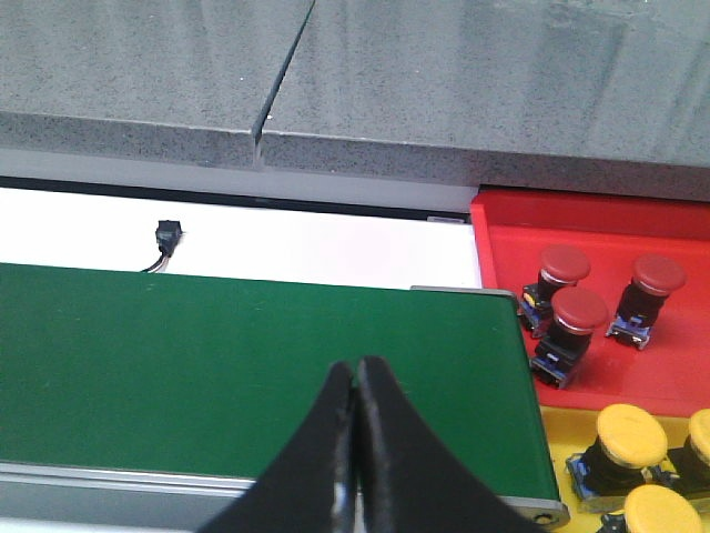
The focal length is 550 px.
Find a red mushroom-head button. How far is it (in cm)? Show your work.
Pixel: (659, 274)
Endpoints: (640, 256), (673, 290)
Span in the image = sqrt((673 - 640)^2 + (290 - 256)^2) = 47 px
Real span ≈ 3.5 cm
Depth = focal length * real span / span in the image = 550 * 3.5 / 47 = 41.0 cm
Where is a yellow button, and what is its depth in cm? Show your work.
Pixel: (635, 441)
Endpoints: (599, 436), (666, 436)
Span in the image = 666 - 599 = 67 px
Real span ≈ 3.7 cm
Depth = focal length * real span / span in the image = 550 * 3.7 / 67 = 30.4 cm
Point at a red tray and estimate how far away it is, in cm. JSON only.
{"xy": [663, 378], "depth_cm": 43.2}
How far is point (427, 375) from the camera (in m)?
0.347
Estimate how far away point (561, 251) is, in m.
0.428
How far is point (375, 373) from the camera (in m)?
0.108
